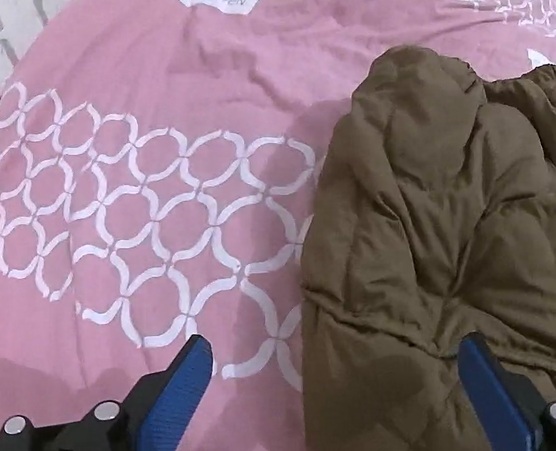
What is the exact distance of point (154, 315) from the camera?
0.258 meters

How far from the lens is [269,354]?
23.0 cm

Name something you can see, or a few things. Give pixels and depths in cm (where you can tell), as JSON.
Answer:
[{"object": "jacket", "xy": [537, 247]}, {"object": "bedspread", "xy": [101, 166], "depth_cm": 33.7}]

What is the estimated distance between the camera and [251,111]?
0.357 m

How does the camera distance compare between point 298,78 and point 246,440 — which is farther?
point 298,78

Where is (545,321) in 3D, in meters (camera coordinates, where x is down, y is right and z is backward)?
(0.052, 0.147, -0.152)

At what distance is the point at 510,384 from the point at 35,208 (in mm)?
410

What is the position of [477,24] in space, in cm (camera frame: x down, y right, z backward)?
(-31.6, 28.8, -42.0)

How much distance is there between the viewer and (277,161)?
12.67 inches

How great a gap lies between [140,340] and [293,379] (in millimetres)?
120

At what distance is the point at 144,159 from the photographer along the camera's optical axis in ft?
1.107

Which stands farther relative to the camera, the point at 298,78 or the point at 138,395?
the point at 298,78

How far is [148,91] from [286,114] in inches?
6.74

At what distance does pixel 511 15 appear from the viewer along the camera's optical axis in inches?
17.12

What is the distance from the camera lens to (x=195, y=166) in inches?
12.91

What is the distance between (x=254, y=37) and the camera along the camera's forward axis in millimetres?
416

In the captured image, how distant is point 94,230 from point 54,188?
3.36 inches

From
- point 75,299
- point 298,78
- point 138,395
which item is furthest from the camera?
point 298,78
